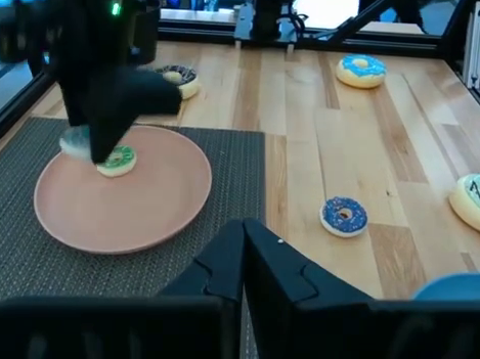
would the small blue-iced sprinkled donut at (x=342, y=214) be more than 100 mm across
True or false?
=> false
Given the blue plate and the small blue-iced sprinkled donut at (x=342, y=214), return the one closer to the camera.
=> blue plate
